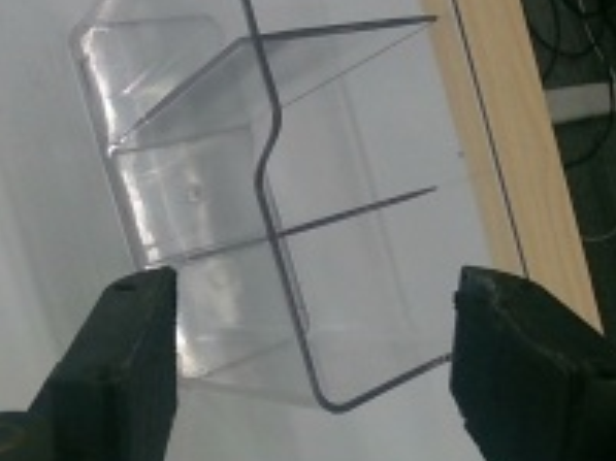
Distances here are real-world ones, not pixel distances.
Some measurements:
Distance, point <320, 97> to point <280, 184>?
Approx. 4.2 cm.
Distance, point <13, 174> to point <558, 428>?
Approx. 17.8 cm.
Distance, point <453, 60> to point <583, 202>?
Approx. 118.6 cm.
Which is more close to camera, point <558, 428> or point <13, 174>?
Point <558, 428>.
